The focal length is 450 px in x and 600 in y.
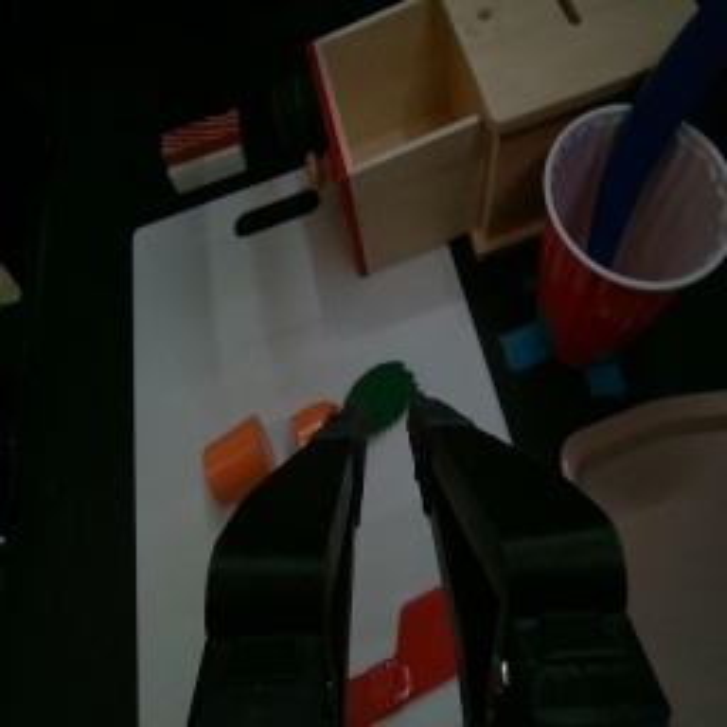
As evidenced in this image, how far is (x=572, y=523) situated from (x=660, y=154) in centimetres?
24.6

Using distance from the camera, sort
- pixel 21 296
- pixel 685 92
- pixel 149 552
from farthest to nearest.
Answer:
pixel 21 296 > pixel 149 552 > pixel 685 92

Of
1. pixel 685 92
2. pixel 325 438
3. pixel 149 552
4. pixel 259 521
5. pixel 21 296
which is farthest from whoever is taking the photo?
pixel 21 296

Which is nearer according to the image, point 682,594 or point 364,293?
point 682,594

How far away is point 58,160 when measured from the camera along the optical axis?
0.462 m

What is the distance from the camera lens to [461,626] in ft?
0.341

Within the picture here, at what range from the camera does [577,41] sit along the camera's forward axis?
278 millimetres

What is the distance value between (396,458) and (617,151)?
0.194m

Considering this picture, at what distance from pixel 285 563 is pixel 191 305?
1.087 feet

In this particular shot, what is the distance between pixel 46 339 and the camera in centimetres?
37.6

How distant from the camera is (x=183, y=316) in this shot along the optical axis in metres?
0.367

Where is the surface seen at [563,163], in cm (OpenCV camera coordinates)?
(12.2, -9.2, 26.8)

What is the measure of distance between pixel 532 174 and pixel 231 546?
1.000 feet

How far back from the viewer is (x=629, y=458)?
297 mm

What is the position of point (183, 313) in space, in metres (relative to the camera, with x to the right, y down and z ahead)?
(-0.148, -0.032, 0.368)

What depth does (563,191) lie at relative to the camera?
284 mm

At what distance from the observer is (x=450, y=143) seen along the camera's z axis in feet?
0.946

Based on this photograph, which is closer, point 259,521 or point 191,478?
point 259,521

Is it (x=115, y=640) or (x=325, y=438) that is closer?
(x=325, y=438)

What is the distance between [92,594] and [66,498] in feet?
0.201

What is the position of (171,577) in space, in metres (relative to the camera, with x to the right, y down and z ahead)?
(-0.125, 0.105, 0.290)

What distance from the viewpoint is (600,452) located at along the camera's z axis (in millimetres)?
295

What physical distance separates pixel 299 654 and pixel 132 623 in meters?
0.268
